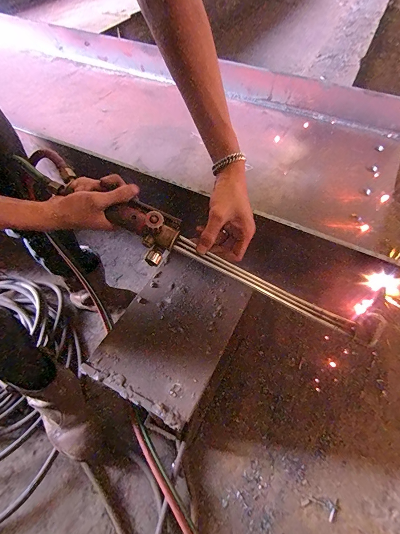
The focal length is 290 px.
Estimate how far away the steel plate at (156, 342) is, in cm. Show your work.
Edge pixels: (216, 271), (133, 403)
Real size ≈ 29.2 cm
Size in pixels = √((216 − 133)² + (403 − 271)²) = 156 px
Distance from the camera = focal length × real size / size in pixels = 290 × 29.2 / 156 = 54.3 cm
